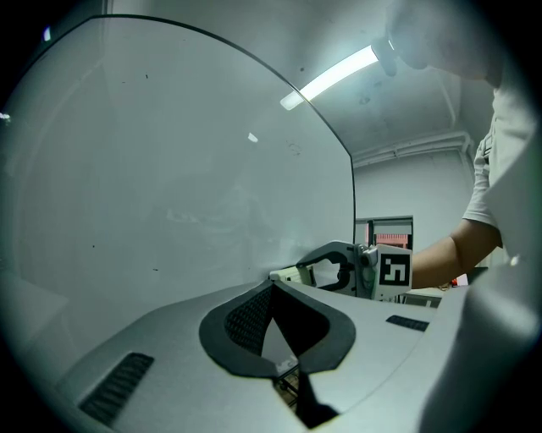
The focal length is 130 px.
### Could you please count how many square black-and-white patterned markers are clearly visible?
There is one square black-and-white patterned marker clearly visible.

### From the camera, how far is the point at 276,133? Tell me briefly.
Around 0.247 m.

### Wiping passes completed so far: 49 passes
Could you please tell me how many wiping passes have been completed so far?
So far, 49 passes have been completed.

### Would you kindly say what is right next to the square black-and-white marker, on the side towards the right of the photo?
The person's forearm is right next to the marker on that side.

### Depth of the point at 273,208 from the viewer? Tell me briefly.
Approximately 0.230 m.

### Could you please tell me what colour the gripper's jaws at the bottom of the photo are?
The gripper's jaws are black.

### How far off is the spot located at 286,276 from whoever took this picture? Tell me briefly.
Its depth is about 0.190 m.

